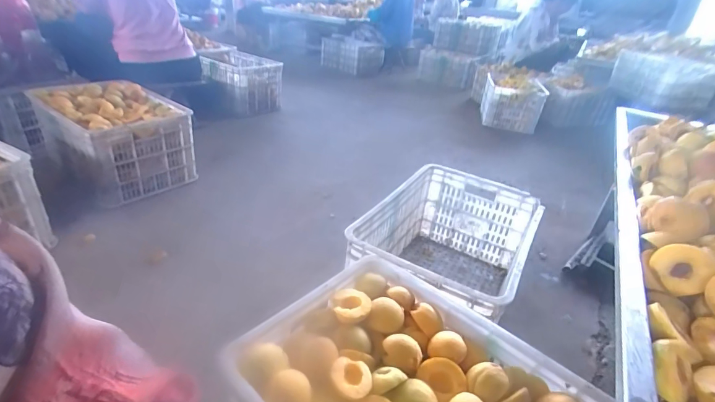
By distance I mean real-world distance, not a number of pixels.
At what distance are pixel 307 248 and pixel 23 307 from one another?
3.335 ft

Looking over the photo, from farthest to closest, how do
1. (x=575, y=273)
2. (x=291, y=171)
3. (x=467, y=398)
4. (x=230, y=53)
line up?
(x=230, y=53), (x=291, y=171), (x=575, y=273), (x=467, y=398)

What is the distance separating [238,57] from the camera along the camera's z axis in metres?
2.143

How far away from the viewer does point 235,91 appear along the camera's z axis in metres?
1.988

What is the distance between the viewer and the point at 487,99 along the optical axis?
2.417 meters

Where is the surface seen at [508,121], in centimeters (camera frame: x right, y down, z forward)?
(101.1, -53.0, 253.6)

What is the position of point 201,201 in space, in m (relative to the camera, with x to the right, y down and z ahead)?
(-0.559, 0.004, 1.356)

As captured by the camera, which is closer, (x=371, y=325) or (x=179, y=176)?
(x=371, y=325)

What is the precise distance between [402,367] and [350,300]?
13.4cm

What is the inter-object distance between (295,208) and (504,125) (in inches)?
69.37

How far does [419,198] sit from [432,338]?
613 millimetres

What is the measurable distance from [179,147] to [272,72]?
877 mm

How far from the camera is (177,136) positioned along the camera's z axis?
128.9cm

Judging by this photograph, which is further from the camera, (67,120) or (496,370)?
(67,120)

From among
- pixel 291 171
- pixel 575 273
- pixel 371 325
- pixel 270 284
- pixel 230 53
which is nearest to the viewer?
pixel 371 325

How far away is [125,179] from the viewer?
1.245 m

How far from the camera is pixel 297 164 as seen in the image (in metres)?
1.677

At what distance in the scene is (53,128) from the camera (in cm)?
122.6

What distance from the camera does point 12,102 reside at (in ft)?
4.258

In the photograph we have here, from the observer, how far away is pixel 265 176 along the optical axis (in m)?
1.560

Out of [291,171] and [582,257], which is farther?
[291,171]

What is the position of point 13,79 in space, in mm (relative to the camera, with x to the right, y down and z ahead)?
(-1172, -413, 1293)

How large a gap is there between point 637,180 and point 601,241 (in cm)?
59.1
